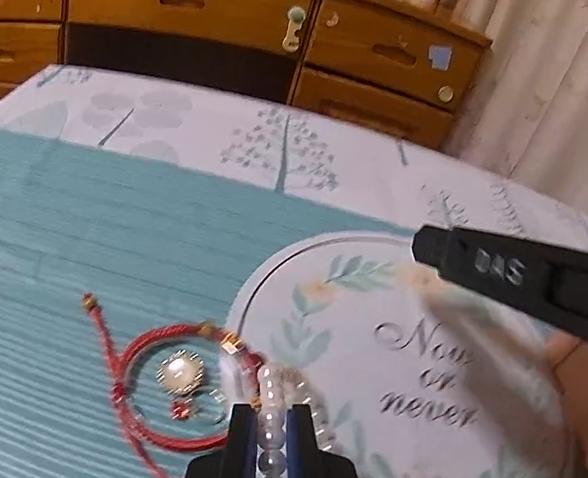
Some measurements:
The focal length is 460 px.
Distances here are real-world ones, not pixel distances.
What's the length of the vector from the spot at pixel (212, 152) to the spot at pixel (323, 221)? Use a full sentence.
The 3D distance between the spot at pixel (212, 152) and the spot at pixel (323, 221) comes to 10cm.
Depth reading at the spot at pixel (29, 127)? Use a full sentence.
Along the camera's viewing axis, the spot at pixel (29, 127) is 29cm out.
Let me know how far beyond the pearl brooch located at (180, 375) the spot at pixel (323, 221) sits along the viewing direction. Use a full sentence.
The front-to-back separation from the pearl brooch located at (180, 375) back to the spot at pixel (323, 221) is 11cm.
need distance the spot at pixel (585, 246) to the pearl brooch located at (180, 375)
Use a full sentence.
The vector from the spot at pixel (585, 246) to the pearl brooch located at (180, 375) has a length of 40cm.
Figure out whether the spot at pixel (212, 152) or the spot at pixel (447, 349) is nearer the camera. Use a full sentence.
Depth-wise, of the spot at pixel (447, 349) and the spot at pixel (212, 152), the nearer is the spot at pixel (447, 349).
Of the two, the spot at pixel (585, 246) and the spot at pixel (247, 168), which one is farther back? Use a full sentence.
Comparing the spot at pixel (247, 168) and the spot at pixel (585, 246), the more distant object is the spot at pixel (585, 246).
